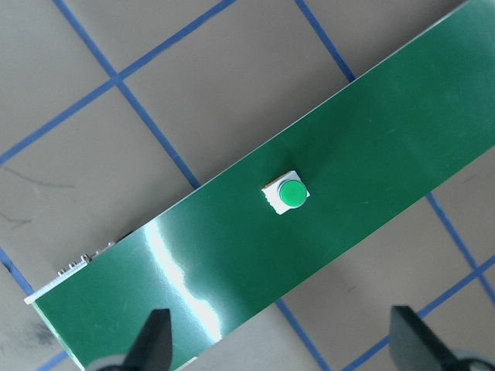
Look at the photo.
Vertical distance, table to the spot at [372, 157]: 0.00 metres
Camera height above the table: 0.38 metres
